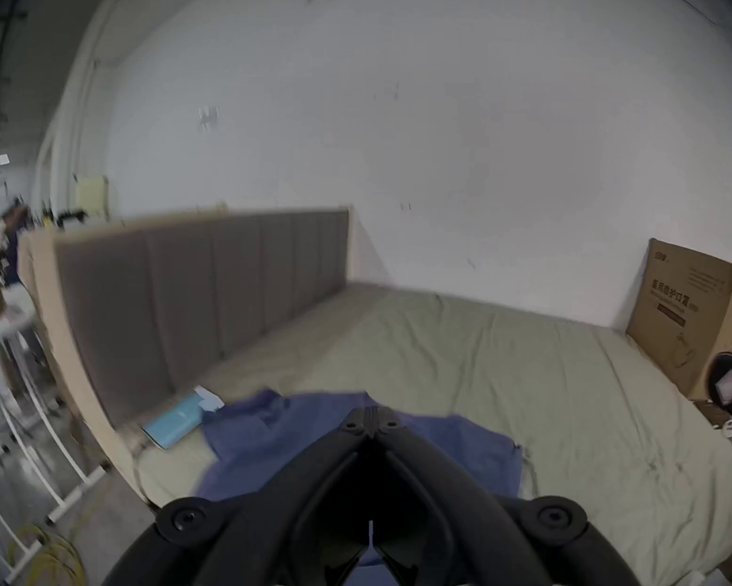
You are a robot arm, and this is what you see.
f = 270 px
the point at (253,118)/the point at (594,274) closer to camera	point at (594,274)
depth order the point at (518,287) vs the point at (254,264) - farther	point at (518,287)
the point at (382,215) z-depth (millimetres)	1209
